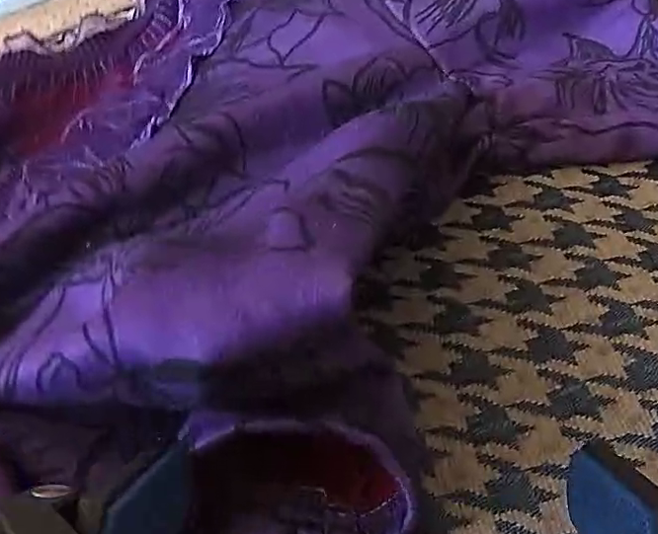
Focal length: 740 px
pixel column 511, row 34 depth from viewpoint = 32.6 cm
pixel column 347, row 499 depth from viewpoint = 18.0 cm
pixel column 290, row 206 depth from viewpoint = 17.8 cm
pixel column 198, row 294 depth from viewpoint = 15.6 cm
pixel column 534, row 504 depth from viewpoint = 18.2 cm
